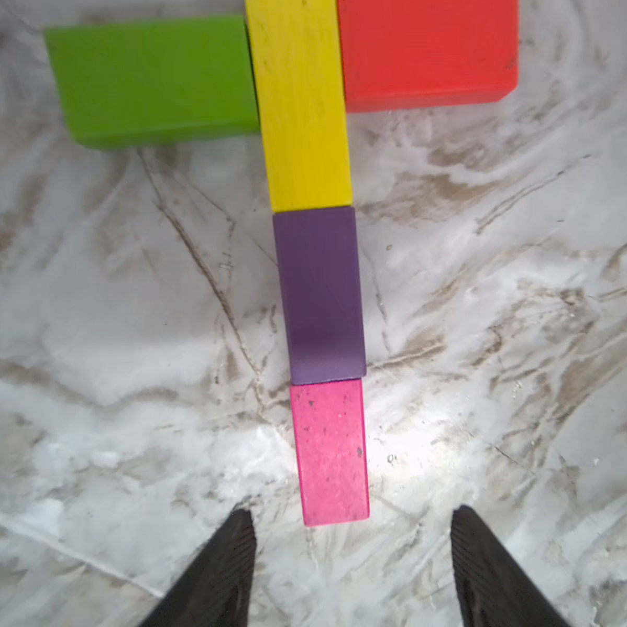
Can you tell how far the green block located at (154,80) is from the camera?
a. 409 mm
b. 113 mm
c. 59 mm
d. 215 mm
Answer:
b. 113 mm
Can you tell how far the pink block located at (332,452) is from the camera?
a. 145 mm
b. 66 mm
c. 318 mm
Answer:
a. 145 mm
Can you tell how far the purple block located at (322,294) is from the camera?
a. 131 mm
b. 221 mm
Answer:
a. 131 mm
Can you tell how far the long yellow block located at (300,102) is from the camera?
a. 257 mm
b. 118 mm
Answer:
b. 118 mm
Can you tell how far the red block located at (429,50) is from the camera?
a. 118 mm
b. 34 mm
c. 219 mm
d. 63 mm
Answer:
a. 118 mm
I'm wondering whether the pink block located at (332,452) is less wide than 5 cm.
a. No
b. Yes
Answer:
b. Yes
